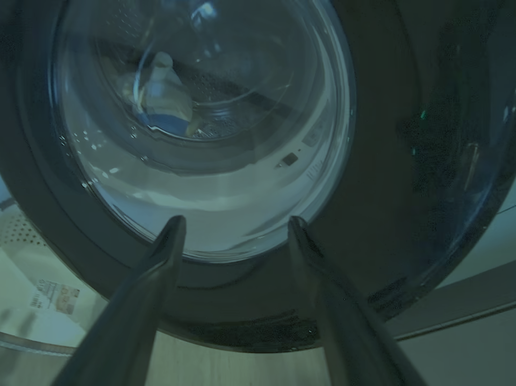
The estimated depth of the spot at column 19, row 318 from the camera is 41.8 centimeters.
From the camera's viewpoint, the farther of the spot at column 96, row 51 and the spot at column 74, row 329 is the spot at column 74, row 329.
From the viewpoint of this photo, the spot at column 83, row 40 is 26.9 centimeters away.
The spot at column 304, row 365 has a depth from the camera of 95.7 centimeters.
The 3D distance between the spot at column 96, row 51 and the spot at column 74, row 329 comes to 49.3 centimeters.
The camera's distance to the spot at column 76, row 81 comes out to 29.2 centimeters.
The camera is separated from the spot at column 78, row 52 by 27.5 centimeters.
